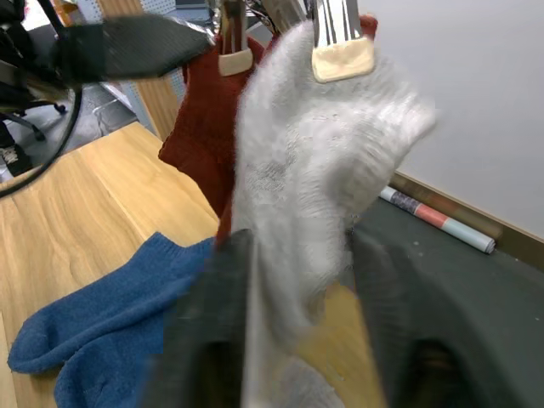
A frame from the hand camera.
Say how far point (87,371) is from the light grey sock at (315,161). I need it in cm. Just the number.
24.7
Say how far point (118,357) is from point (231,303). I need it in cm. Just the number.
23.0
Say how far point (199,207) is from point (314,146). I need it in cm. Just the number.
30.1
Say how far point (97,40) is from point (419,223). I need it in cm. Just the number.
111.2
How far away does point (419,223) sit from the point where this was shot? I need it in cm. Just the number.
109.4
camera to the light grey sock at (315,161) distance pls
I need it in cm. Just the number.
9.1
